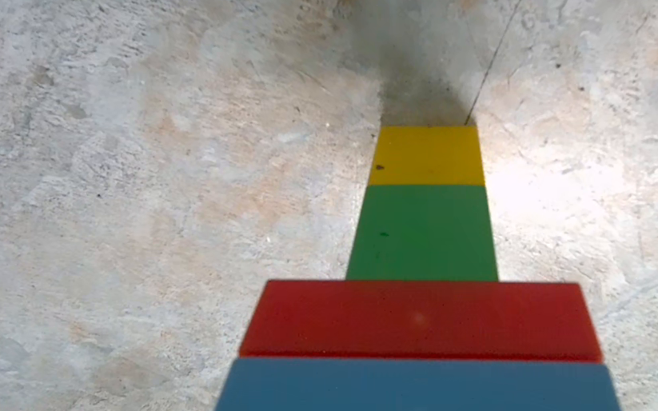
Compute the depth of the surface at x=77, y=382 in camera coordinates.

Depth: 10.3 in.

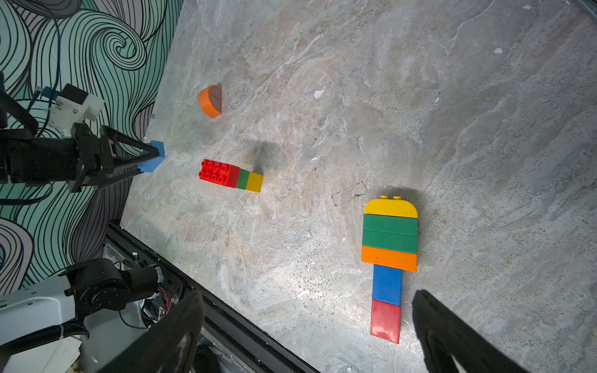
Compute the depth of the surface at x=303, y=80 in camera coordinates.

Depth: 15.6 in.

